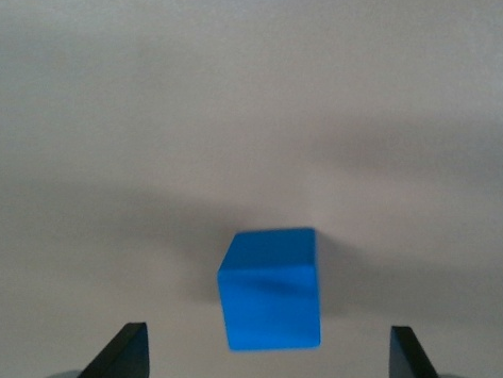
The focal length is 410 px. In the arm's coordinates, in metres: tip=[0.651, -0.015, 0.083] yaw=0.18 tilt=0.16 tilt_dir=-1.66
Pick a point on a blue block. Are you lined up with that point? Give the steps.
Blue block: pixel (268, 290)
Going straight down, the gripper lands at: (281, 281)
Gap right in the image ≈ -0.007 m
Gap up in the image ≈ -0.005 m
Image right, in the arm's axes = (cos(yaw), sin(yaw)) = (cos(0.18), sin(0.18)) = (0.984, 0.179)
Image up, in the arm's axes = (-sin(yaw), cos(yaw)) = (-0.179, 0.984)
Move = gap right × image right + gap up × image up = -0.007 × (0.984, 0.179) + (-0.005) × (-0.179, 0.984) = (-0.006, -0.006) m
Goal = tip + move = (0.651, -0.015) + (-0.006, -0.006) = (0.645, -0.021) m
Distance to move = √((-0.006)² + (-0.006)²) = 0.008 m
Lined up (within 0.02 m)? 0.008 < 0.02, so yes
